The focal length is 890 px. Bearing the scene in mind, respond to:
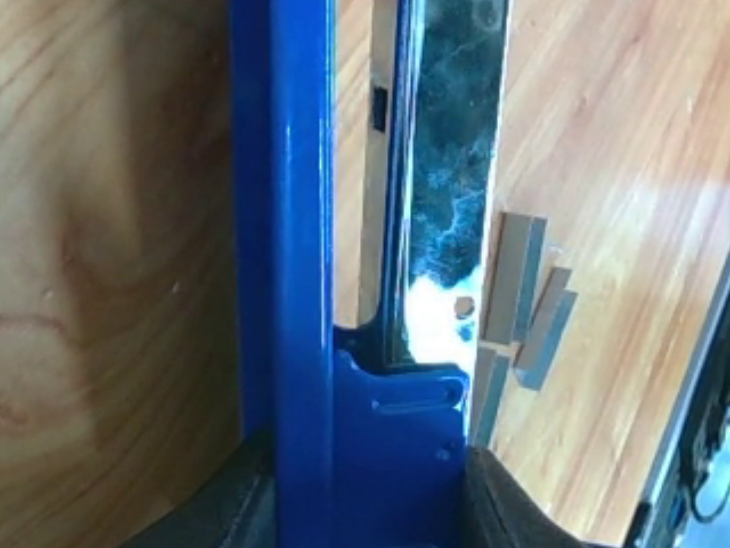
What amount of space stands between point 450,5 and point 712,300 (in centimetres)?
48.2

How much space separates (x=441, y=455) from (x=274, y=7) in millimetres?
65

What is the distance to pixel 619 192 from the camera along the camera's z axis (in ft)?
1.062

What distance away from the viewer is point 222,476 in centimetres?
11.5

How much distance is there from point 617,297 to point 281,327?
258 millimetres

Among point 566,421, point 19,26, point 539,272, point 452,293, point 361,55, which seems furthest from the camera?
point 566,421

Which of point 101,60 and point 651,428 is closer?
point 101,60

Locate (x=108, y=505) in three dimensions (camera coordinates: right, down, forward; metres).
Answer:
(-0.037, 0.033, 0.125)

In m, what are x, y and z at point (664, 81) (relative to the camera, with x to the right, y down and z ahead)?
(0.117, -0.074, 0.350)

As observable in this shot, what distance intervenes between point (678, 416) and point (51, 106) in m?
0.479

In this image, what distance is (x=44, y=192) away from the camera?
0.108 meters

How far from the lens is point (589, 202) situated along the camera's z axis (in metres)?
0.296

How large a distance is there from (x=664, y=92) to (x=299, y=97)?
11.08 inches

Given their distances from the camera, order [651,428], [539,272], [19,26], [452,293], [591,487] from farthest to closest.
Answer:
[651,428]
[591,487]
[539,272]
[452,293]
[19,26]

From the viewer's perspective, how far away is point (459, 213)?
122 mm

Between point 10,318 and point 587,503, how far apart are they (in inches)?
12.09

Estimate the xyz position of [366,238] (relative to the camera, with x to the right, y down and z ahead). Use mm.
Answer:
(0, -5, 125)

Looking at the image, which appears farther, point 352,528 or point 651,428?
point 651,428

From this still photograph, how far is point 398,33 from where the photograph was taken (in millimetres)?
114

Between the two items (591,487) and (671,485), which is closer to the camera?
(591,487)

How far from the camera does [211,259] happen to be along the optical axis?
136mm

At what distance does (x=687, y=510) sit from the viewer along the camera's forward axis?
1.841 ft

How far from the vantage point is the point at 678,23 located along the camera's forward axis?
0.352 metres
